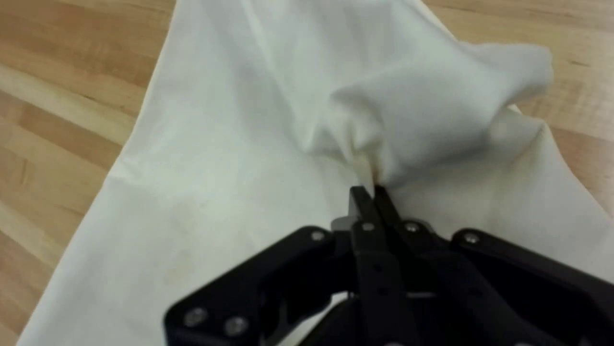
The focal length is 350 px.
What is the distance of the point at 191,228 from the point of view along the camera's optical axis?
0.260 m

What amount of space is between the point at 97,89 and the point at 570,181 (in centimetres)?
36.9

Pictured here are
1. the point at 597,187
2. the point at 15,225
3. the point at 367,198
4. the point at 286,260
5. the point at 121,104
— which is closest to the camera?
the point at 286,260

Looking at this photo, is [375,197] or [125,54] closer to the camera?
[375,197]

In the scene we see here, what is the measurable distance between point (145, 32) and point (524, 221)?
31.9 cm

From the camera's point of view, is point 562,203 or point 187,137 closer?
point 562,203

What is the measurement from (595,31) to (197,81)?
251mm

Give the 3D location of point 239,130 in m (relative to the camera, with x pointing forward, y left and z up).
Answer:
(0.254, 0.050, 0.031)

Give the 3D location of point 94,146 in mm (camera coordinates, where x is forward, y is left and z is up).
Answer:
(324, 196, 25)

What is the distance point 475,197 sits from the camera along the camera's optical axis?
7.39 inches

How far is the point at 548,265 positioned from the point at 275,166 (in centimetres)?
16.6

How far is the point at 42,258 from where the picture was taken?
344 mm

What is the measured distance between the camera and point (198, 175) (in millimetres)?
262

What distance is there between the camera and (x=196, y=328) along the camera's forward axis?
8.0 centimetres

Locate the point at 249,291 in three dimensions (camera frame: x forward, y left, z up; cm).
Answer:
(9.1, 1.5, -3.1)

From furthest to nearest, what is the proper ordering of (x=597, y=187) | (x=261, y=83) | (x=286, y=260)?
(x=261, y=83)
(x=597, y=187)
(x=286, y=260)

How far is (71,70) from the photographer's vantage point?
341 millimetres

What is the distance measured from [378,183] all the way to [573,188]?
99 mm

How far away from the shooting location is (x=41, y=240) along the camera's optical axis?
0.346m

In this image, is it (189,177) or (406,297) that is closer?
(406,297)

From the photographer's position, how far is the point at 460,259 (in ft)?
0.331

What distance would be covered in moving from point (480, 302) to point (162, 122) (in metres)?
0.259

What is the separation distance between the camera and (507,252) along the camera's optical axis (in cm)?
11.2
